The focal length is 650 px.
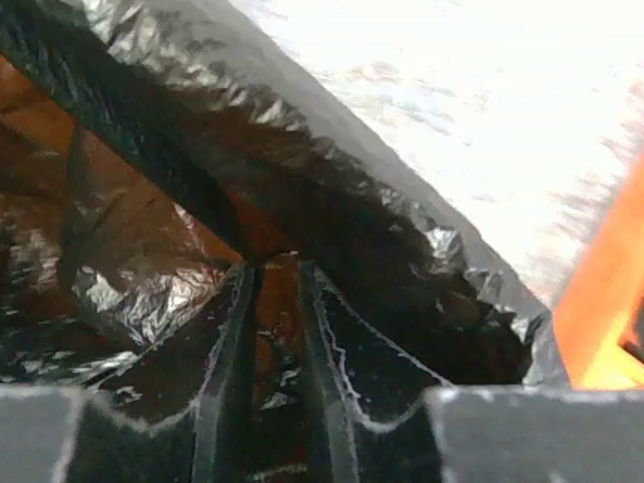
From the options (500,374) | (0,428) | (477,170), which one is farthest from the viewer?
(477,170)

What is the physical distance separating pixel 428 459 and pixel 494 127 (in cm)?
36.4

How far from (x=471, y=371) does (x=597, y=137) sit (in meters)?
0.336

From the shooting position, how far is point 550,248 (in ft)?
1.338

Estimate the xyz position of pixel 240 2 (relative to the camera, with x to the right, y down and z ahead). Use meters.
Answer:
(-0.041, -0.121, 0.316)

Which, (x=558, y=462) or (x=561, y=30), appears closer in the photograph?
(x=558, y=462)

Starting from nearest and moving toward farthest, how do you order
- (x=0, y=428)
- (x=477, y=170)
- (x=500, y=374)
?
1. (x=0, y=428)
2. (x=500, y=374)
3. (x=477, y=170)

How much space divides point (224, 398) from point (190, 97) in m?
0.045

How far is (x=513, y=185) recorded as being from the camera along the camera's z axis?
392 mm

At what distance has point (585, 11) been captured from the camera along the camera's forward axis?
393mm

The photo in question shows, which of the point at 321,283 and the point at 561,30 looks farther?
the point at 561,30

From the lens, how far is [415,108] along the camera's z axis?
36.0 centimetres

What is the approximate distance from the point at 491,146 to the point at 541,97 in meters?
0.045

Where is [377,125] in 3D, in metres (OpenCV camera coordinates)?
(0.030, -0.064, 0.353)

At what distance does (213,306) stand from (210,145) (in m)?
0.029

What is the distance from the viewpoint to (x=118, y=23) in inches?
3.68

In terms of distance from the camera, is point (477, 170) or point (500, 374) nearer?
point (500, 374)

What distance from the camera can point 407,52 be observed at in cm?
35.4

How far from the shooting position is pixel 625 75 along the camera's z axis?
0.410 m

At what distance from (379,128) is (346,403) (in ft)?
0.960

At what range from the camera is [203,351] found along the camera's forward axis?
93 millimetres

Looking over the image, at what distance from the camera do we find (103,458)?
0.132 feet

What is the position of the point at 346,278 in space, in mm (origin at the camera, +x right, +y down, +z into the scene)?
(4, 7, 124)
